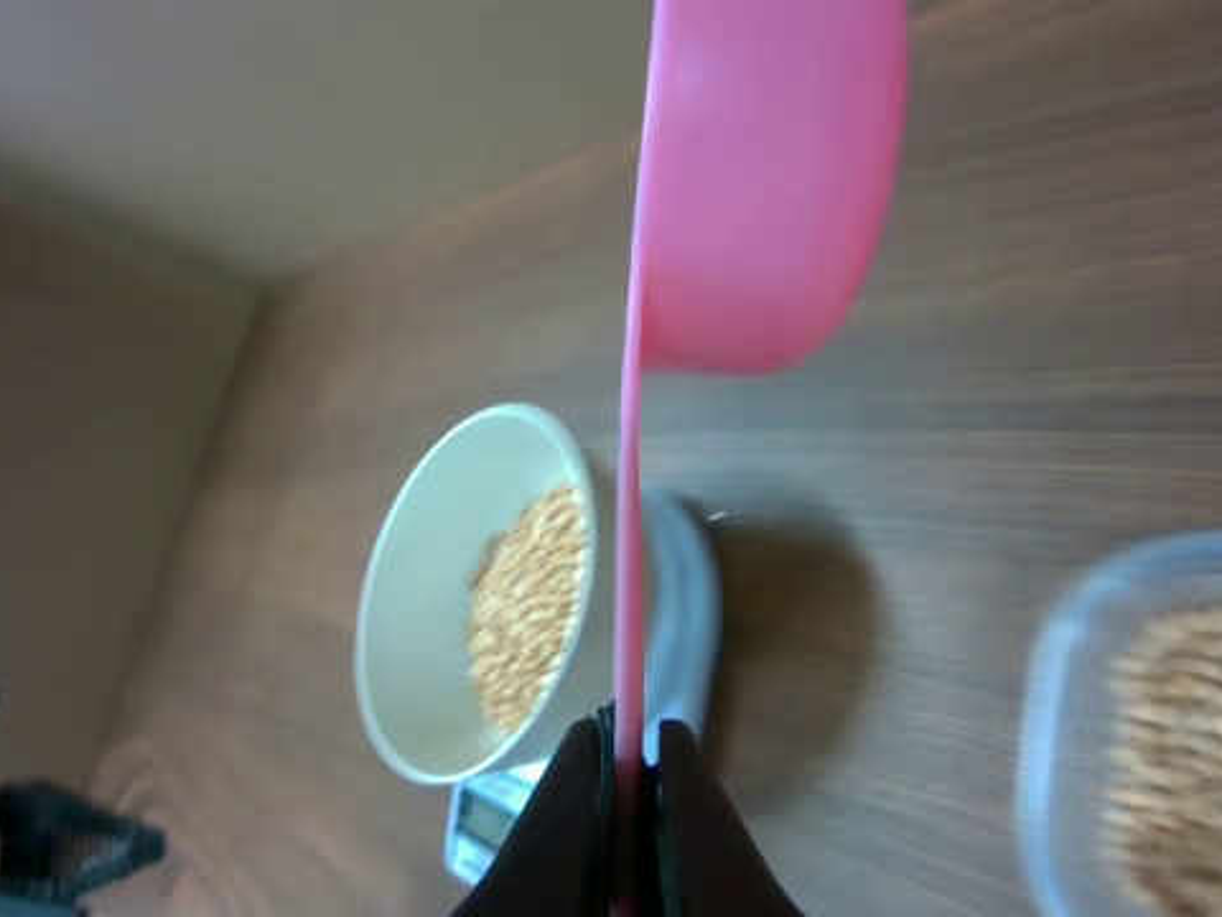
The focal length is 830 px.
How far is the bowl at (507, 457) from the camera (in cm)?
38.1
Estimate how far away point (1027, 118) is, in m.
0.363
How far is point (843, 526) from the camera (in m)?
0.362
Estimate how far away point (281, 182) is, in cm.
78.3
